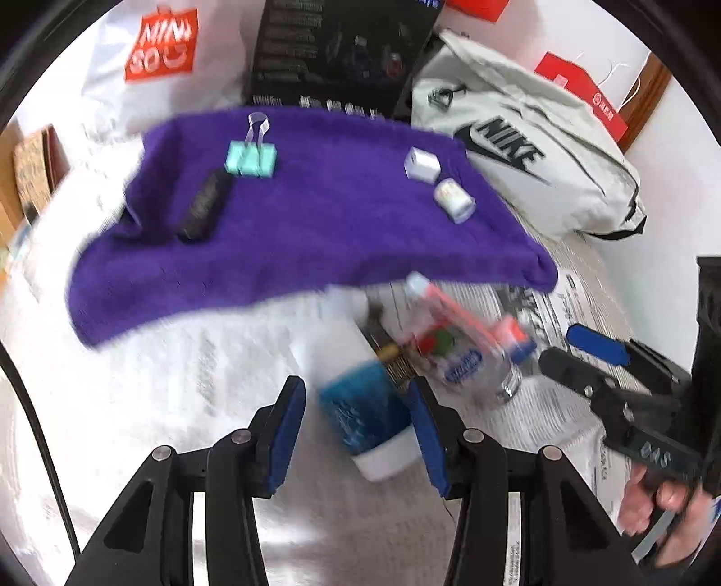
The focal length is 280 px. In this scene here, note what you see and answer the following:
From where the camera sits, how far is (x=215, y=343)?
0.14 metres

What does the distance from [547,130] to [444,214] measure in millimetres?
214

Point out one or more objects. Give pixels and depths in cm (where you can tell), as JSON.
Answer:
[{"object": "clear bottle", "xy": [469, 356]}, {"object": "black stick", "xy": [205, 205], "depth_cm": 16.1}, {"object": "green binder clip", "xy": [250, 158], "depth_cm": 19.5}, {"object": "blue-and-white bottle", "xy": [367, 419], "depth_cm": 10.8}]

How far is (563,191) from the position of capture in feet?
0.83

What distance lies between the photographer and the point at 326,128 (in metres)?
0.25

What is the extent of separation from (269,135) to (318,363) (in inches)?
9.47

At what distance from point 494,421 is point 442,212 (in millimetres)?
190

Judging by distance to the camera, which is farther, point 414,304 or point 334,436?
point 414,304

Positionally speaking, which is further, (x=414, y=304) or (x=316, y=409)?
(x=414, y=304)

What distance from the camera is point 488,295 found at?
212 millimetres

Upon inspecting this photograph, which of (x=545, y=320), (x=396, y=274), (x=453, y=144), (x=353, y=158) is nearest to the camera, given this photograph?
(x=396, y=274)

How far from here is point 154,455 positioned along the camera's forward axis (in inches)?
2.38

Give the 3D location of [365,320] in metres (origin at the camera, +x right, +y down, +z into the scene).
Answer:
(0.005, 0.004, 0.152)

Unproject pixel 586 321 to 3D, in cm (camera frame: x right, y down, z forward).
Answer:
(26.8, 0.9, 24.1)

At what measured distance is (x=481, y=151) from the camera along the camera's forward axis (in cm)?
29.1

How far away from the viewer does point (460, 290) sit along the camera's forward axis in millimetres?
204

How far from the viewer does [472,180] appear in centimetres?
26.1

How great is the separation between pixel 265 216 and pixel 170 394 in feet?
0.44
